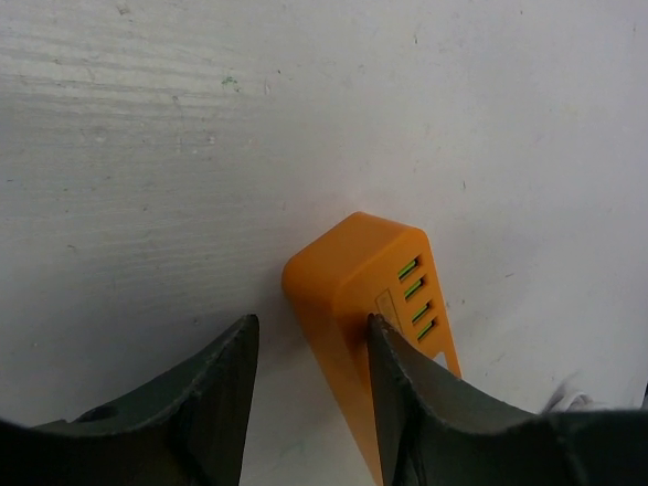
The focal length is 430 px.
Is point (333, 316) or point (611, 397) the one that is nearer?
point (333, 316)

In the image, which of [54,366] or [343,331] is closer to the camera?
[54,366]

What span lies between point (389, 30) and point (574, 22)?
0.154 m

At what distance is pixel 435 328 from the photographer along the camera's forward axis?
16.9cm

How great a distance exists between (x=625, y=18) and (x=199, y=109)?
1.010 ft

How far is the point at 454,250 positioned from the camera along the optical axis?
0.725 ft

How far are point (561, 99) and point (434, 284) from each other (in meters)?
0.171

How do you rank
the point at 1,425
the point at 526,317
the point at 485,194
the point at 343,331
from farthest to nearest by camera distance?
the point at 526,317 → the point at 485,194 → the point at 343,331 → the point at 1,425

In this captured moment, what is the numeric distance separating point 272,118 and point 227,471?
10.4 cm

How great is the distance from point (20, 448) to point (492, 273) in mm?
247

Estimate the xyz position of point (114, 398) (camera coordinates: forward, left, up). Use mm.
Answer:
(131, 64, -47)

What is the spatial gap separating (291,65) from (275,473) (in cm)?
15.9

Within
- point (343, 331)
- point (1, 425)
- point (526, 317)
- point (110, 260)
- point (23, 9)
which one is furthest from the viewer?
point (526, 317)

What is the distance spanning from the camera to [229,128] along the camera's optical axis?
13.6 centimetres

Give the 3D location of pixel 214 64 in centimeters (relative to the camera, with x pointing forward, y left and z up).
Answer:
(12.9, 3.2, 5.3)

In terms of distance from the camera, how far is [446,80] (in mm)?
191

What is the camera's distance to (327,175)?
0.162m

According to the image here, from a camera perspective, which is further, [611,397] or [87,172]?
[611,397]

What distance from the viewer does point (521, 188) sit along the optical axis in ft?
0.819

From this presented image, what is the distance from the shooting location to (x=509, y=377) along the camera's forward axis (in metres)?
0.293

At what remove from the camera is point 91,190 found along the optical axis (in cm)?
11.6

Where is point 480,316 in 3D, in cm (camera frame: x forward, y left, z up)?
(25.2, -9.3, -4.4)

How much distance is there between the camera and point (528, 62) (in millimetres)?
227
